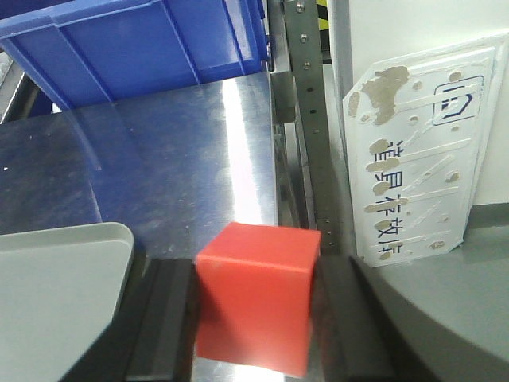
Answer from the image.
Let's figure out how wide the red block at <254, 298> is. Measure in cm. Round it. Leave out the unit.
3
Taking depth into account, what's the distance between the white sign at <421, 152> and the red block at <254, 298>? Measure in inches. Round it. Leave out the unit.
32
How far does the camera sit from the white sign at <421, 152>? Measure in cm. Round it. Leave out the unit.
84
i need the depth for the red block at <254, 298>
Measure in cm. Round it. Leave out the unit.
11
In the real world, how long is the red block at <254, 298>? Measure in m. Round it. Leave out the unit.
0.04
